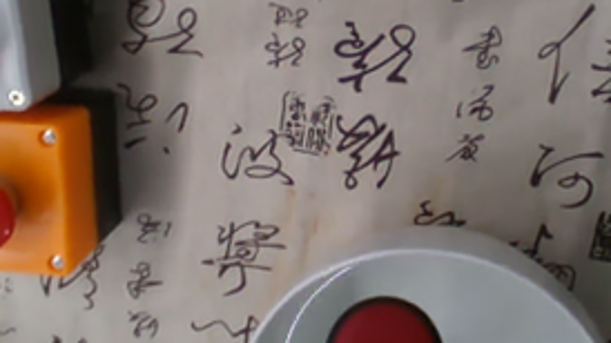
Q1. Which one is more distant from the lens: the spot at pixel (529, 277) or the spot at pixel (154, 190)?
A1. the spot at pixel (154, 190)

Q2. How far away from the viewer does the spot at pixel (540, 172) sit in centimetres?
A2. ~49.9 cm

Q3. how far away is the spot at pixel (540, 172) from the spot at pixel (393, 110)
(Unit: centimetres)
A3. ~8.1 cm

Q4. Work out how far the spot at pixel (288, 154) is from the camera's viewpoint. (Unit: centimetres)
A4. ~52.6 cm

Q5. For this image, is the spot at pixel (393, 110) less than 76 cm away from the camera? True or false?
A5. true

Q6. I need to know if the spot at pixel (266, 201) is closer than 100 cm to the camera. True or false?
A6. true

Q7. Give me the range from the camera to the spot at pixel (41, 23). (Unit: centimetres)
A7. ~48.3 cm

